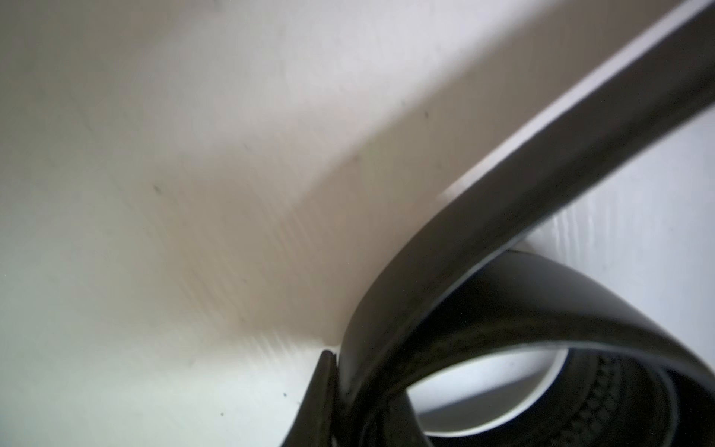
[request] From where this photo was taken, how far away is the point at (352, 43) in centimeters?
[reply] 6.3
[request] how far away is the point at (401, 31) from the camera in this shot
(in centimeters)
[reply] 6.2
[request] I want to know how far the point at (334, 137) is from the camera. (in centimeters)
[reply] 7.1
